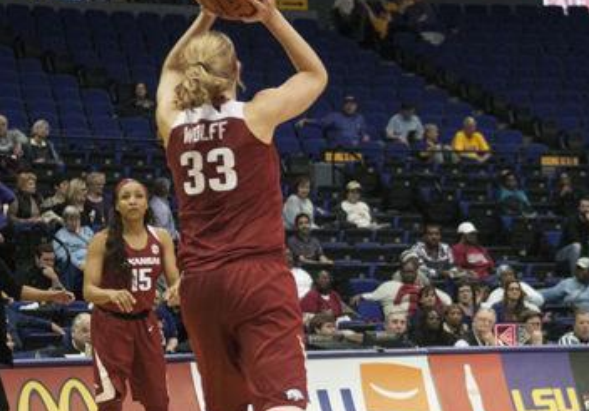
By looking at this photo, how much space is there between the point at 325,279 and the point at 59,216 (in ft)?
9.60

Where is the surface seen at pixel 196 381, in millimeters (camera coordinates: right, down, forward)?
(-812, 1466, 14464)

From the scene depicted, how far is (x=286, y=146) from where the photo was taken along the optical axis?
24882 millimetres

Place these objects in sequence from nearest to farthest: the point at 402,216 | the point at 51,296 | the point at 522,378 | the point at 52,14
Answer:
the point at 51,296, the point at 522,378, the point at 402,216, the point at 52,14

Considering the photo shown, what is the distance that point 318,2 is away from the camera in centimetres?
3464

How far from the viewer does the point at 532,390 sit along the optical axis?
652 inches

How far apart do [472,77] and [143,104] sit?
826 centimetres

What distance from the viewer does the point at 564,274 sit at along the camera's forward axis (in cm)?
2256

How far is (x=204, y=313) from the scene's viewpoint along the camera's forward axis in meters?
6.44

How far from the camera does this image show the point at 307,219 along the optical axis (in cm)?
2013

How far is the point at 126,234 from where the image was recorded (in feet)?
35.9

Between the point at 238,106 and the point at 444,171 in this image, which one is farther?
the point at 444,171

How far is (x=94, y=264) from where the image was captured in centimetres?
1082

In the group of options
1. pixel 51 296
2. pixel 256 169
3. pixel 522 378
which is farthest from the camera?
pixel 522 378

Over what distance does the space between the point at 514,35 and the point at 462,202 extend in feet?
32.6

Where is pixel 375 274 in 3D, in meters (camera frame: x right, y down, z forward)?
(0.97, 0.83, 20.76)

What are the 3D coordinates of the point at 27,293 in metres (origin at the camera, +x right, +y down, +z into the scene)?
(-1.80, 0.59, 11.83)

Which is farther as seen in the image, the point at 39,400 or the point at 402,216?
the point at 402,216

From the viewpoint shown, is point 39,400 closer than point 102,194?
Yes

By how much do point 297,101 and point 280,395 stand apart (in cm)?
109

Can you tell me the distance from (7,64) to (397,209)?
6181 millimetres

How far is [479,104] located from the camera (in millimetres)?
30339

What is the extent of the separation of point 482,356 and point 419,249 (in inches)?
192
